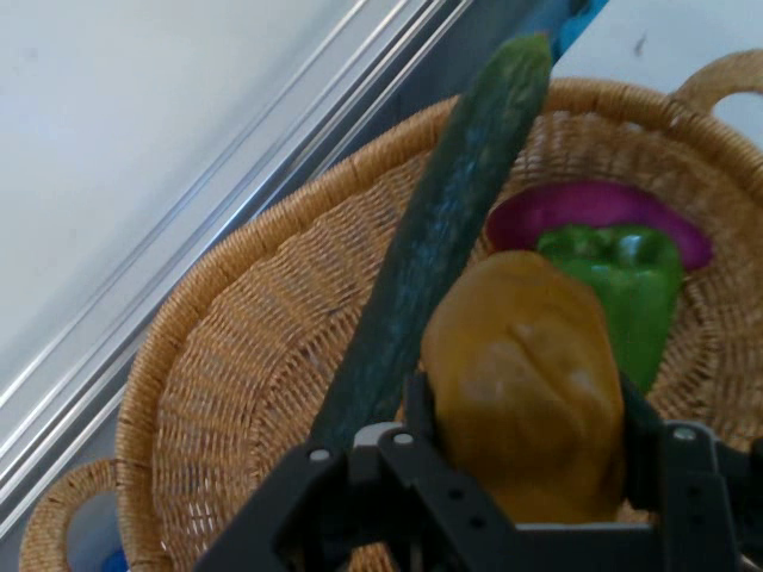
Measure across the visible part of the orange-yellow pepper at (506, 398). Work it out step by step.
Real size ~ 4.2 cm
Edges: (435, 416), (618, 371)
Apparent size = sqrt((618 - 435)**2 + (416 - 371)**2) = 188 px
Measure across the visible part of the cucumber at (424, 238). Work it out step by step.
Real size ~ 3.8 cm
Edges: (398, 226), (467, 259)
Apparent size = sqrt((467 - 398)**2 + (259 - 226)**2) = 76 px
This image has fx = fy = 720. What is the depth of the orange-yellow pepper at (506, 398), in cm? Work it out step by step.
Distance = focal length * real size / apparent size = 720 * 4.2 / 188 = 16.1 cm
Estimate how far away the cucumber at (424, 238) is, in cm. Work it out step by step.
Distance = focal length * real size / apparent size = 720 * 3.8 / 76 = 36.0 cm
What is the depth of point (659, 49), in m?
0.47
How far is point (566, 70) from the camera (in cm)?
48.0
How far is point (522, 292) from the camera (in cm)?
17.2
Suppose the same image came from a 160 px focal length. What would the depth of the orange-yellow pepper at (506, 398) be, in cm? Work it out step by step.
Distance = focal length * real size / apparent size = 160 * 4.2 / 188 = 3.6 cm
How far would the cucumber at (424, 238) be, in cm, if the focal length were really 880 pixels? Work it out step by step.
Distance = focal length * real size / apparent size = 880 * 3.8 / 76 = 44.0 cm
